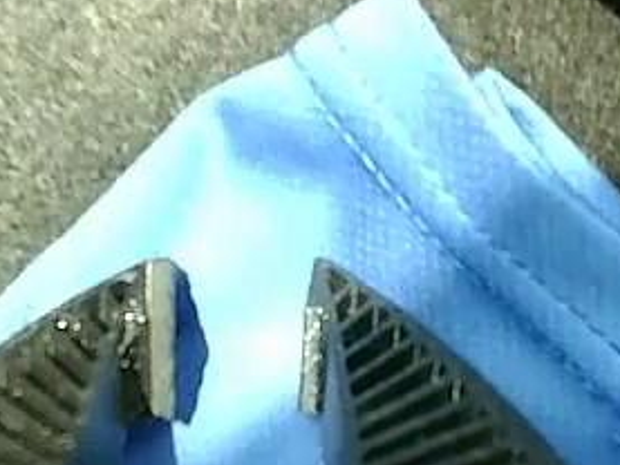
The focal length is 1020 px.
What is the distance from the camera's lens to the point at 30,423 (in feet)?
0.324

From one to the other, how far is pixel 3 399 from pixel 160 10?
0.053 metres

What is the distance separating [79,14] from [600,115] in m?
0.067

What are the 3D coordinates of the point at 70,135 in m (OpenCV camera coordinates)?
(-0.030, -0.012, 0.127)

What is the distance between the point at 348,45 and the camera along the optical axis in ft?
0.408

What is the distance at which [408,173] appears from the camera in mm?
121

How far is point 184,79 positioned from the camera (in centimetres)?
12.7

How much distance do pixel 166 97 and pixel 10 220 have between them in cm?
2.5

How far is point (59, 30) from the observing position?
0.413ft

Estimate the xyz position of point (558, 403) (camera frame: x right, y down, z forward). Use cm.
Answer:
(2.8, 1.9, 12.2)

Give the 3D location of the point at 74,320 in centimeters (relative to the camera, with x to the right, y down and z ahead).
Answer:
(-2.6, 1.0, 11.2)

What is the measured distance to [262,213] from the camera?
12.2cm

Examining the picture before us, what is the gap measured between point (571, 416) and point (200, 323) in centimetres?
4.4

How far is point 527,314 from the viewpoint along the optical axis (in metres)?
0.121

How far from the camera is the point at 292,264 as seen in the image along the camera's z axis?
12.3cm

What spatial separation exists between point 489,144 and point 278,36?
3.0 cm

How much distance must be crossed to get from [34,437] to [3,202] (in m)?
0.039

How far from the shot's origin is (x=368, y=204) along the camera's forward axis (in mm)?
122
